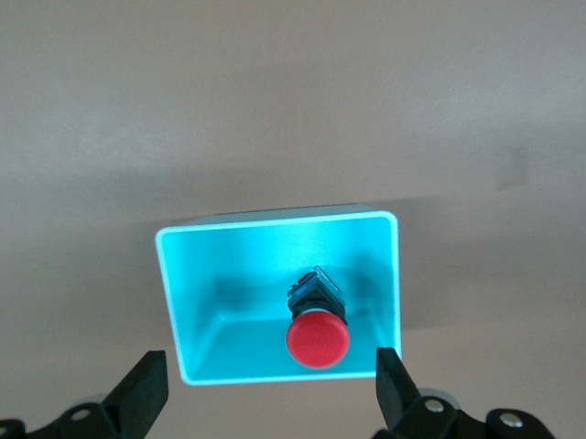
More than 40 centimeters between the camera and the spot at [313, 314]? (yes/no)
no
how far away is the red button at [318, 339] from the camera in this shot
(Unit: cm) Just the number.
21.4
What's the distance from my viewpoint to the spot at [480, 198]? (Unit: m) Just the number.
0.268
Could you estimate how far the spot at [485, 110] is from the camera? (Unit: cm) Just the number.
25.4
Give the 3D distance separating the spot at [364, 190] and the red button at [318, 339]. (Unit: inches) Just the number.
4.6
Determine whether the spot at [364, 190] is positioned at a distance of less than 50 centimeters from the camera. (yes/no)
yes
